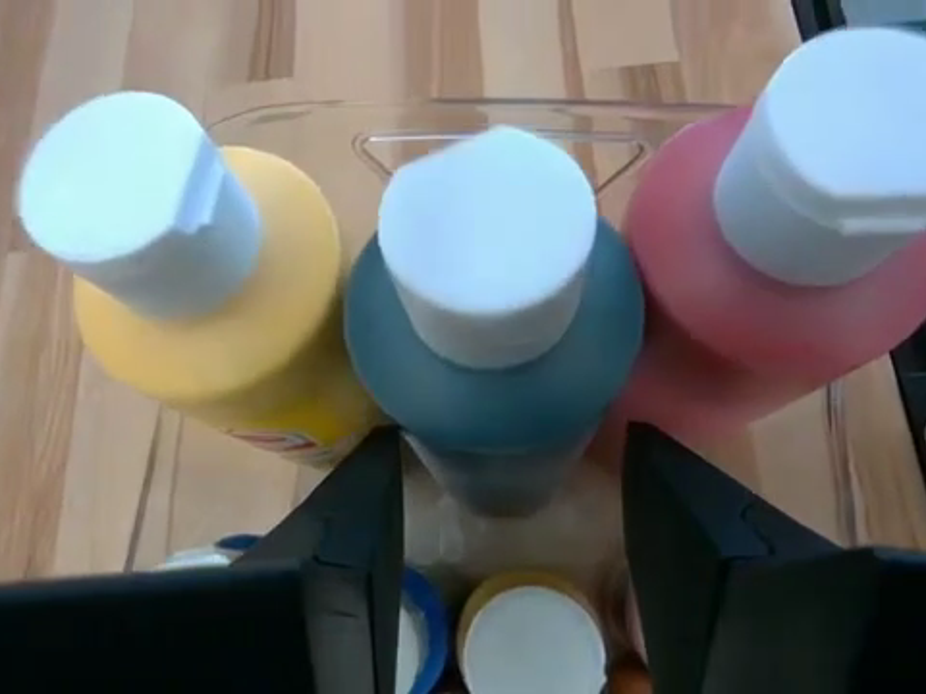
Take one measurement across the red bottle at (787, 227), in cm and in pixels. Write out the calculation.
Real size ≈ 4.6 cm
Edges: (711, 122), (878, 353)
Apparent size = sqrt((878 - 711)^2 + (353 - 122)^2) = 285 px
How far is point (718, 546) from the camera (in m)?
0.067
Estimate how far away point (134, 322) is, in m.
0.103
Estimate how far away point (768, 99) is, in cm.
7.7
